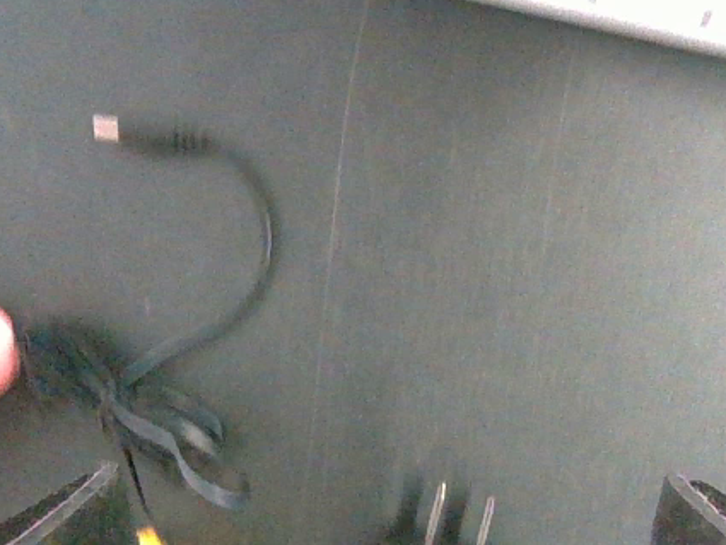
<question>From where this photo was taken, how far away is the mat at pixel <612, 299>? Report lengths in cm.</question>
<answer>approximately 17.9 centimeters</answer>
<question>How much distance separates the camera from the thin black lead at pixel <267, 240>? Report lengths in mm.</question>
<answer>approximately 201 millimeters</answer>
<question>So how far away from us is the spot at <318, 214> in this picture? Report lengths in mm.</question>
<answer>approximately 199 millimeters</answer>
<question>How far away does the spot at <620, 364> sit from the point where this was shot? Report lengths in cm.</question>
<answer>approximately 17.6 centimeters</answer>
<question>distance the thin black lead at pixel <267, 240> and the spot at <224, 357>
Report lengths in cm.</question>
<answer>approximately 3.7 centimeters</answer>
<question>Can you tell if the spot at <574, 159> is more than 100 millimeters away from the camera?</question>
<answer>yes</answer>
